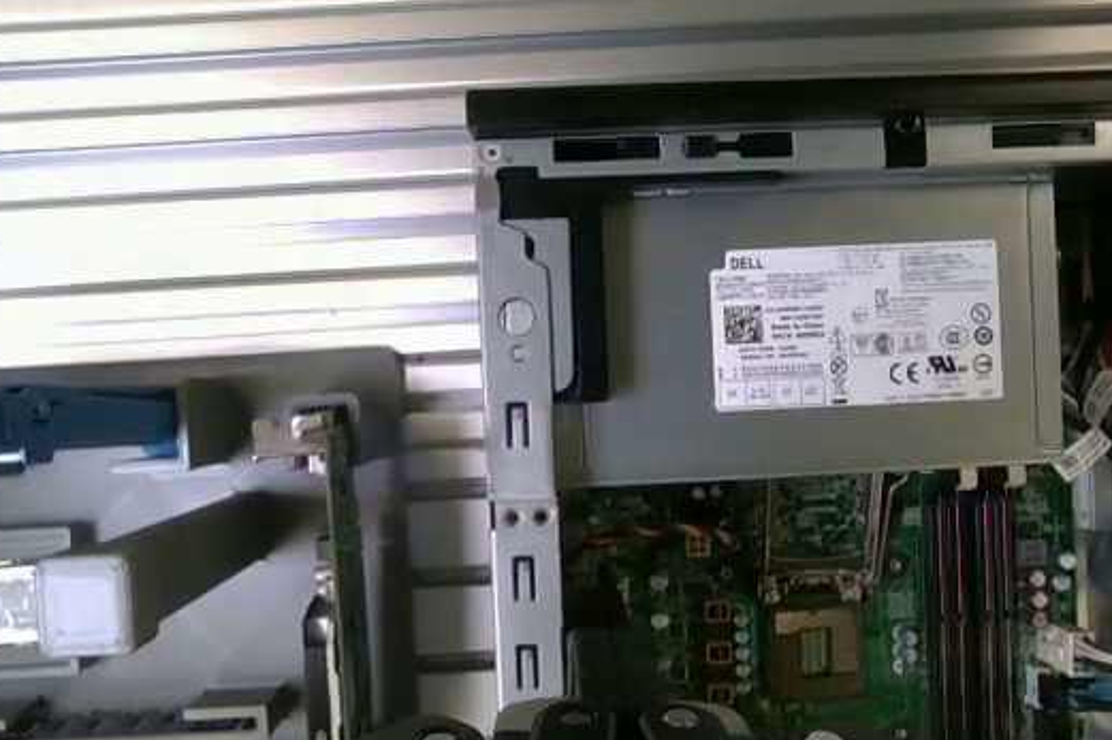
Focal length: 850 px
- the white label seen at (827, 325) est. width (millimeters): 42
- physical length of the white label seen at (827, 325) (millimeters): 76
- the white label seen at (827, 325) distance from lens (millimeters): 223
